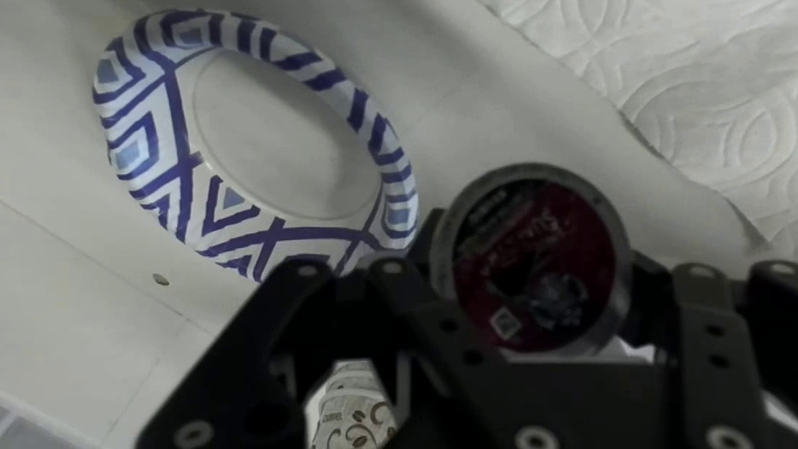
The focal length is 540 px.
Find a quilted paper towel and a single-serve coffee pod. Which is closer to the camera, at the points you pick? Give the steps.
Quilted paper towel: at (697, 14), depth ≈ 17.3 cm
Single-serve coffee pod: at (531, 248), depth ≈ 14.4 cm
Comparison: 14.4 < 17.3
Closer to the camera: single-serve coffee pod
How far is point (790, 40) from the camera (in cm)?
16.9
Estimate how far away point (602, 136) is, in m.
0.214
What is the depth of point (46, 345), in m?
0.369
